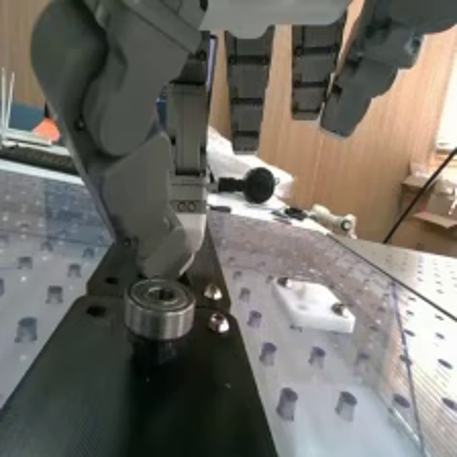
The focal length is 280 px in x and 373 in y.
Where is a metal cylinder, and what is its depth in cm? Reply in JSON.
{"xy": [156, 311], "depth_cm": 8.7}
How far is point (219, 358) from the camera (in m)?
0.101
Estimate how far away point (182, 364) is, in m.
0.094
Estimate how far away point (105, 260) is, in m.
0.153
